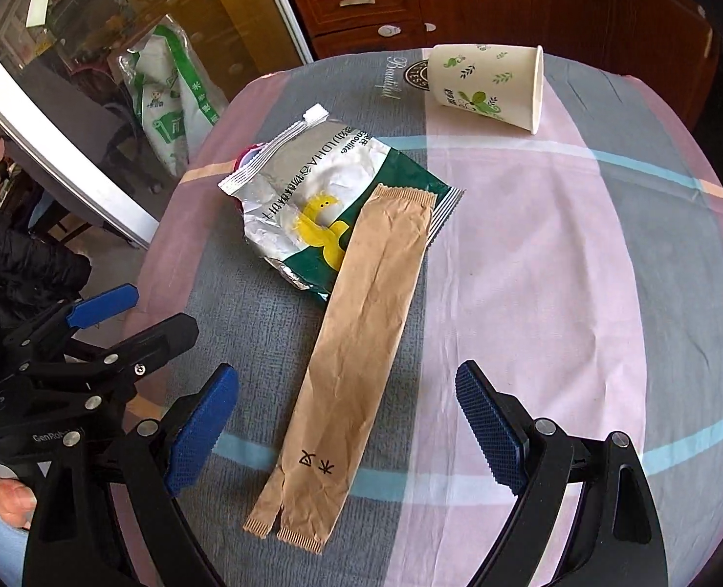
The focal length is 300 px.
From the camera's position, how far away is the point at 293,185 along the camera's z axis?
6.47 inches

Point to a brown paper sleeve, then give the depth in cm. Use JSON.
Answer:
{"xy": [351, 341], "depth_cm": 14.0}

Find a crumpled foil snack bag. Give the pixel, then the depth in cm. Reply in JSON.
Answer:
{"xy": [311, 190], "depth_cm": 16.1}

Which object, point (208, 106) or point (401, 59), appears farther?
point (208, 106)

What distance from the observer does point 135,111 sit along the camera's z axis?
602 mm

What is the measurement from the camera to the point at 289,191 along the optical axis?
165 mm

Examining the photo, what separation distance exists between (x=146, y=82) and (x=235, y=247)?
864 mm

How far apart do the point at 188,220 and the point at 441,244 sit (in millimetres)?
198

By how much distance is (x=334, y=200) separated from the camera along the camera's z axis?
15.9 cm

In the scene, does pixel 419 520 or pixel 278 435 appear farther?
pixel 278 435

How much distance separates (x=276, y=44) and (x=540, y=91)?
3.057 feet

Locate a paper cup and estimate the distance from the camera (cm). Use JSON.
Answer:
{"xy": [492, 86], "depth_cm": 14.7}

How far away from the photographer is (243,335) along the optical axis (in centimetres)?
16.2

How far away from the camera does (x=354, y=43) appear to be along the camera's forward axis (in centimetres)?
81.1

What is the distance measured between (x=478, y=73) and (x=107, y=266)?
1492 millimetres

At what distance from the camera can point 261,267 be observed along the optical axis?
17.7cm

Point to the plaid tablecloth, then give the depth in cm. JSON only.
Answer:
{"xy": [571, 244], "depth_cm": 13.9}

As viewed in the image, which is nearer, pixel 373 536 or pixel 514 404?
pixel 514 404

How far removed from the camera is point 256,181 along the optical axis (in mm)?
169

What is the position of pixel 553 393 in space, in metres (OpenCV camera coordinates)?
(0.091, 0.048, 0.115)

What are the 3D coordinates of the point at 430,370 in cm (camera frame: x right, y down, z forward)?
(3.3, 3.6, 13.4)
